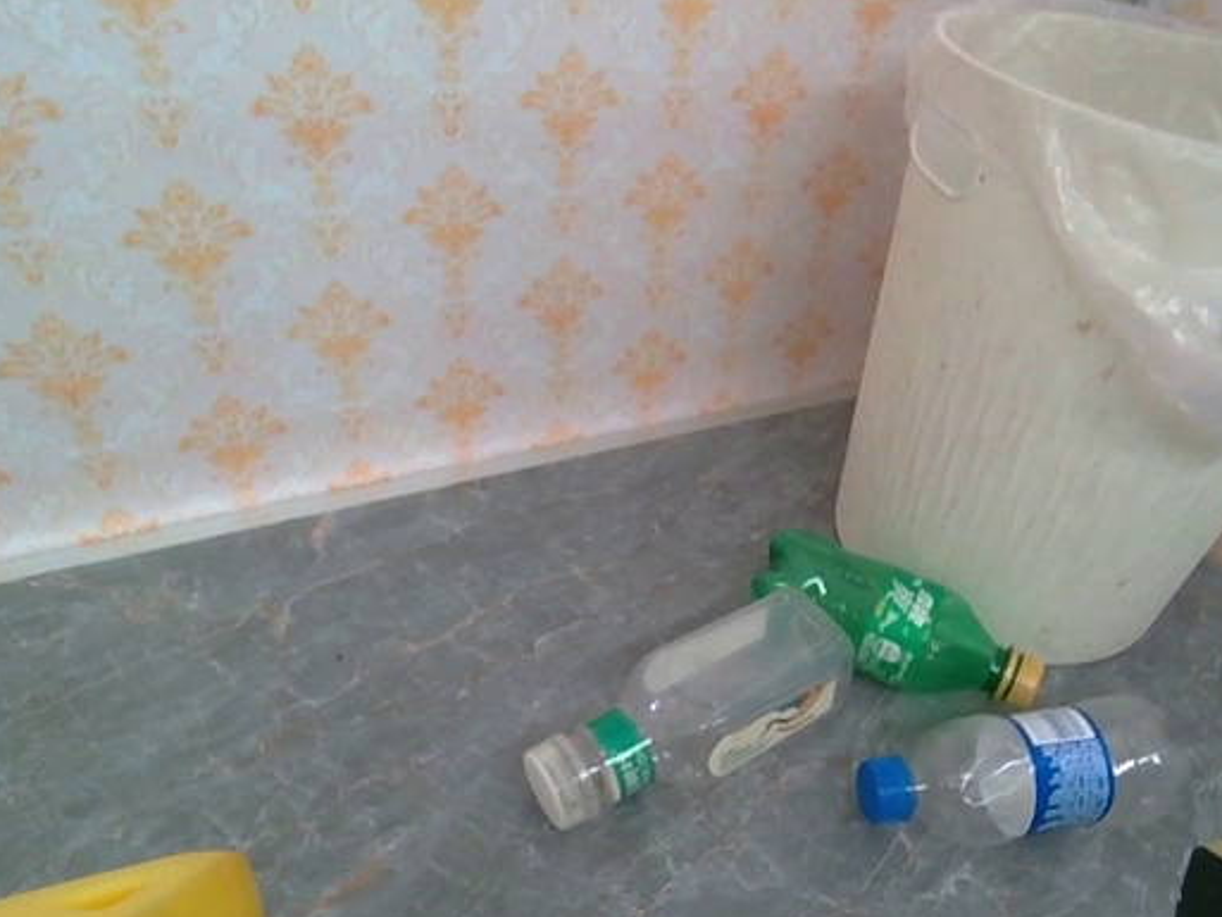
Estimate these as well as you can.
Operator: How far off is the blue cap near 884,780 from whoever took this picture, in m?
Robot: roughly 0.427 m
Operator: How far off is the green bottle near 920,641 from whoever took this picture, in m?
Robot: roughly 0.490 m
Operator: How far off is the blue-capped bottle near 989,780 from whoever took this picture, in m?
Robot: roughly 0.426 m
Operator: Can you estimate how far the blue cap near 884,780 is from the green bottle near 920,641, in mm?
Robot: roughly 90 mm
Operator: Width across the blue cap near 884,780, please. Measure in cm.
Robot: roughly 2.8 cm
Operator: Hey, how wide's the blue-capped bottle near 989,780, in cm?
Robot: roughly 5.4 cm
